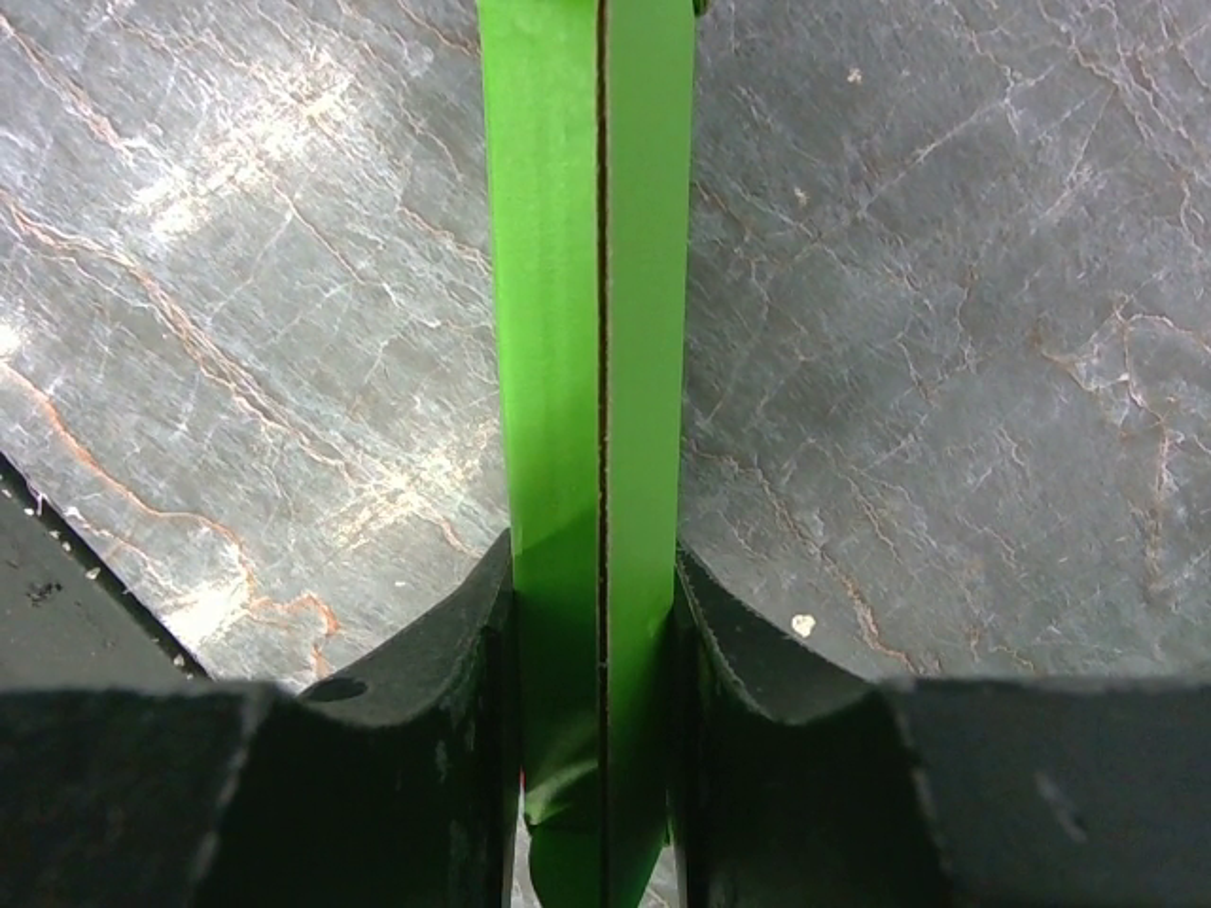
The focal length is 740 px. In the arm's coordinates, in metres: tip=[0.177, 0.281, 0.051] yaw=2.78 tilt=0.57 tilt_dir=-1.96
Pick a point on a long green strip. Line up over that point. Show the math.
Long green strip: at (591, 311)
Where the gripper would land: (591, 545)
Gap right in the picture ≈ 0.000 m
Gap up in the picture ≈ 0.053 m
Picture right, in the arm's axes = (cos(yaw), sin(yaw)) = (cos(2.78), sin(2.78)) = (-0.935, 0.354)
Picture up, in the arm's axes = (-sin(yaw), cos(yaw)) = (-0.354, -0.935)
Move = gap right * picture right + gap up * picture up = 0.000 * (-0.935, 0.354) + 0.053 * (-0.354, -0.935) = (-0.019, -0.050) m
Goal = tip + move = (0.177, 0.281) + (-0.019, -0.050) = (0.158, 0.231) m
Distance to move = sqrt((-0.019)^2 + (-0.050)^2) = 0.053 m
Lined up before moving (within 0.02 m)? 0.053 >= 0.02, so no
